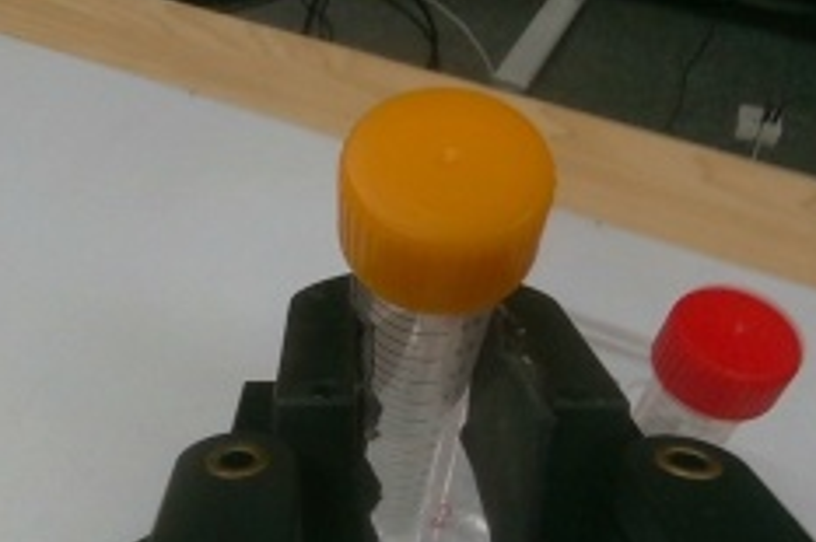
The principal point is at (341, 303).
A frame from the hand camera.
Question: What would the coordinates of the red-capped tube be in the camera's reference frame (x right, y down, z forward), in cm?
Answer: (6.0, 0.8, 11.9)

